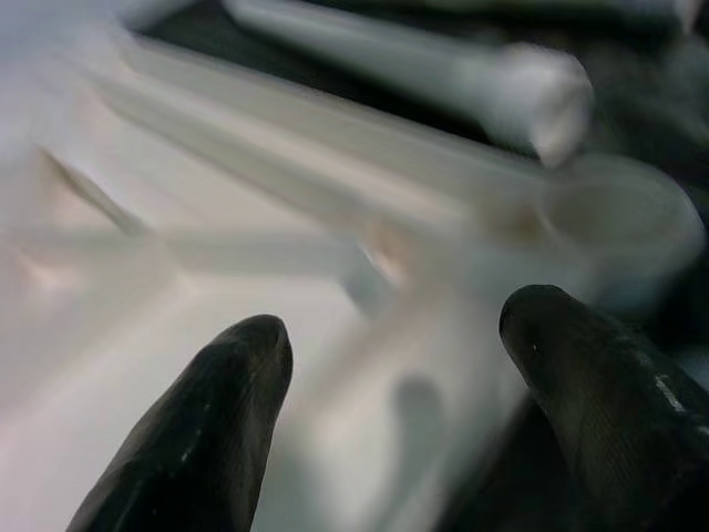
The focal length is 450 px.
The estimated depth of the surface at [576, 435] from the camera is 73mm.
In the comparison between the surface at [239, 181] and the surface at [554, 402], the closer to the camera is the surface at [554, 402].
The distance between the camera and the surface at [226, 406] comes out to 67mm.
